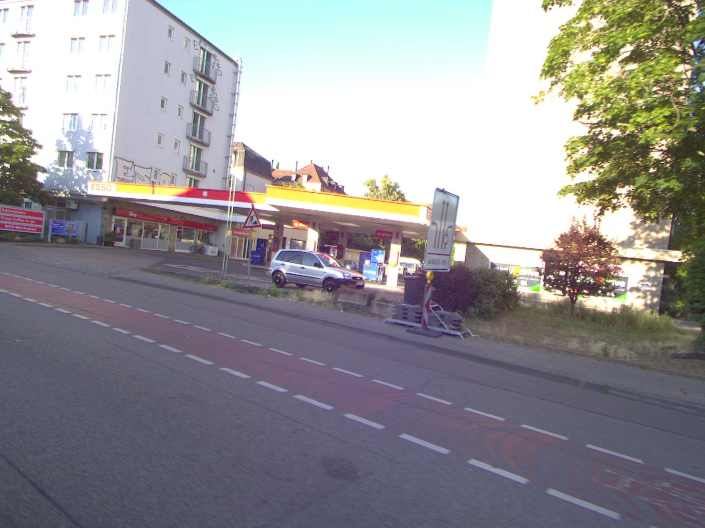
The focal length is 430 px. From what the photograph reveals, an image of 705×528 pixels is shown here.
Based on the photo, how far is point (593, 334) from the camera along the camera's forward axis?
12.2 meters

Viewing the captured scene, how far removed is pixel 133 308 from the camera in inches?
395

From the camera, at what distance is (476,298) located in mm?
13953

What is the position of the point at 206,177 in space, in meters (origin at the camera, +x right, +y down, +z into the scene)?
(-13.48, -7.76, 41.67)

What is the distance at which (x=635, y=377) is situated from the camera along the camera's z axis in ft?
26.4

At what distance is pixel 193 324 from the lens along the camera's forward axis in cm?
884

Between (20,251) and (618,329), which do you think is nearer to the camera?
(618,329)

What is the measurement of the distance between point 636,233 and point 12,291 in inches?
1211

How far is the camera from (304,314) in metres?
11.9

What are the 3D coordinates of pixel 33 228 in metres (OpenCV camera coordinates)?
(-19.59, -2.11, 28.26)

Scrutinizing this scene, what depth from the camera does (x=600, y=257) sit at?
16.0m

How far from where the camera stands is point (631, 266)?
88.2 ft

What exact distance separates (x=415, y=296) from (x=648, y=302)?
21811 millimetres

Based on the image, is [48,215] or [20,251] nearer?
[20,251]

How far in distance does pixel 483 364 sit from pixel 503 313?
6783 millimetres

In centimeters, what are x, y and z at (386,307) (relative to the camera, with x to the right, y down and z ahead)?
(101, 122, 1254)

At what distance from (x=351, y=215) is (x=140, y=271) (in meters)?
9.88

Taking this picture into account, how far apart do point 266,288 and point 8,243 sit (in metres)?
19.6

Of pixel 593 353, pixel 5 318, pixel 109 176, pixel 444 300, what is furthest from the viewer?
pixel 109 176

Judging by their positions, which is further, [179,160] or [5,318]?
[179,160]

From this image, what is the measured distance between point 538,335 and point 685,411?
460 centimetres

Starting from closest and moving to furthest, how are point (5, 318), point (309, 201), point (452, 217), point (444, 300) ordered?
1. point (5, 318)
2. point (452, 217)
3. point (444, 300)
4. point (309, 201)

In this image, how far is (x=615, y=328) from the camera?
1465 centimetres
